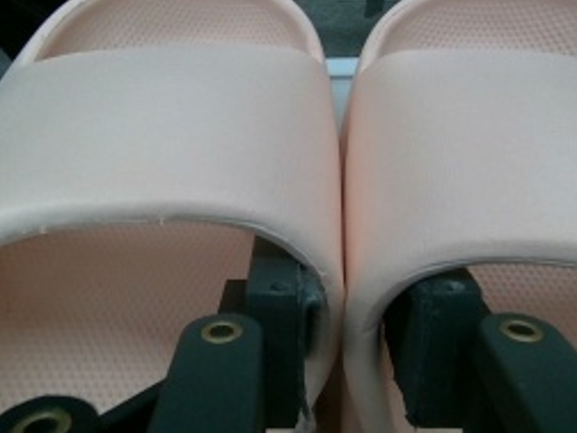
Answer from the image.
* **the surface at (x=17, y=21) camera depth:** 127 cm
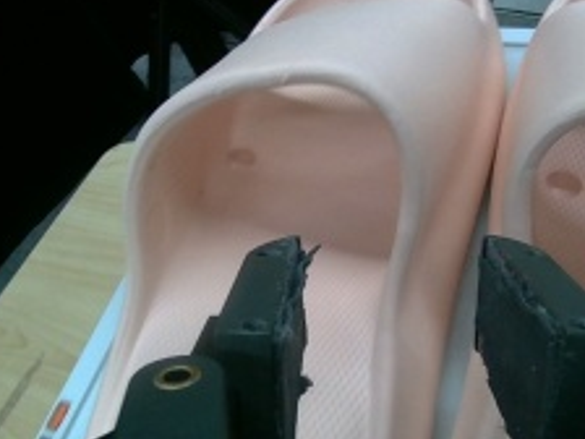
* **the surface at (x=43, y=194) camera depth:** 131 cm
